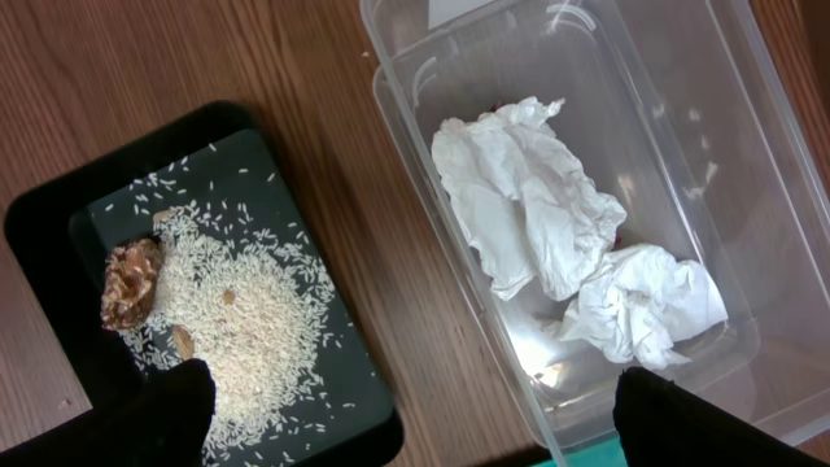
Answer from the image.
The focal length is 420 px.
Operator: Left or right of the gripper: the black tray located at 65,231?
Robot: Compared with the jaws, the black tray located at 65,231 is off to the left.
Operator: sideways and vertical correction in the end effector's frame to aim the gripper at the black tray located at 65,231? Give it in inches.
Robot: In gripper coordinates, pointing the fingers straight at the black tray located at 65,231 calls for a shift of 10.4 inches left and 2.5 inches down.
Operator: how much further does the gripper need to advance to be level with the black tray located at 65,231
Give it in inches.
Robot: Counting only the direction the gripper points, the black tray located at 65,231 is ahead of the jaw tips by 8.3 inches.
